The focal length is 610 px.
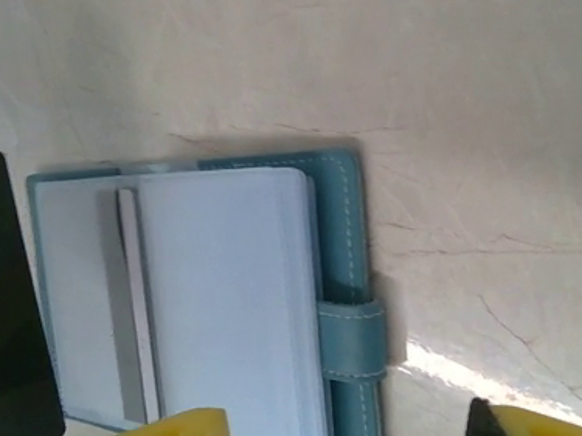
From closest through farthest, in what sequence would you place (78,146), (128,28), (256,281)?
(256,281) < (128,28) < (78,146)

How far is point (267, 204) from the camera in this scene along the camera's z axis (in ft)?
0.560

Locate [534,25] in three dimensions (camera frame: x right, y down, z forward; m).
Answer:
(0.055, -0.044, 0.134)

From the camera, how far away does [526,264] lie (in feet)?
0.469

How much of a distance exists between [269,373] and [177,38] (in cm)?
11.1

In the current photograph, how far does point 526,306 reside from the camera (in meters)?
0.144

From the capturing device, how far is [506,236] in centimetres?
14.5

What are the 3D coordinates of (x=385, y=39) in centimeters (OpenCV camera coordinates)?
(2.5, -4.7, 15.7)

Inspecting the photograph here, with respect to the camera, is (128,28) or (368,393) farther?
(128,28)

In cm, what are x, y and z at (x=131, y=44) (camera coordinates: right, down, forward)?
(-5.5, -6.1, 21.6)

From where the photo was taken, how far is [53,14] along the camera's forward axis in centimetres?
24.0

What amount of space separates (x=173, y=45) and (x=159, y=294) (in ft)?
0.273

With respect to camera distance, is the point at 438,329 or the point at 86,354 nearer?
the point at 438,329

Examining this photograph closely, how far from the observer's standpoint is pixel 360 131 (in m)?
0.166

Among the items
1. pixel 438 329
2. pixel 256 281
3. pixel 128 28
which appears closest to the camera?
pixel 438 329

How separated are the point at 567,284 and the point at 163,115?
140 mm

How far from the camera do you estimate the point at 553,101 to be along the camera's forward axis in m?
0.134

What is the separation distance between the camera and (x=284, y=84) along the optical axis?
17.9cm

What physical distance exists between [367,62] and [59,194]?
0.459 ft

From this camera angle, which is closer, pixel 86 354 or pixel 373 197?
pixel 373 197

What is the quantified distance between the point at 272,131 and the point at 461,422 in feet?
0.323

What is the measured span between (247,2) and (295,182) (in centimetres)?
6.0

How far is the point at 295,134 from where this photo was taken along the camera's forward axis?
0.179m
